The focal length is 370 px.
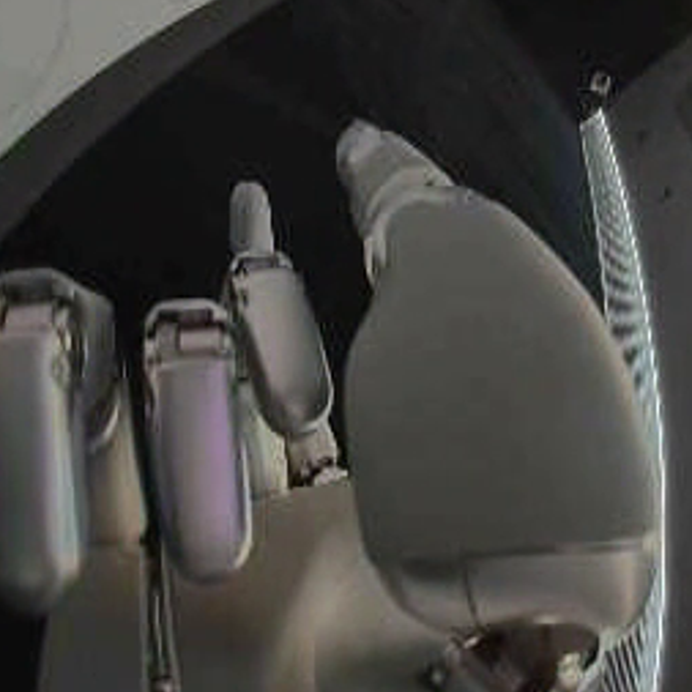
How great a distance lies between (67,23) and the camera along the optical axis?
4.89 inches

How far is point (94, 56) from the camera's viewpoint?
6.44 inches

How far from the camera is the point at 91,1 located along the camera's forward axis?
12.9 centimetres

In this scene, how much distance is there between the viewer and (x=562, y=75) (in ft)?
7.14
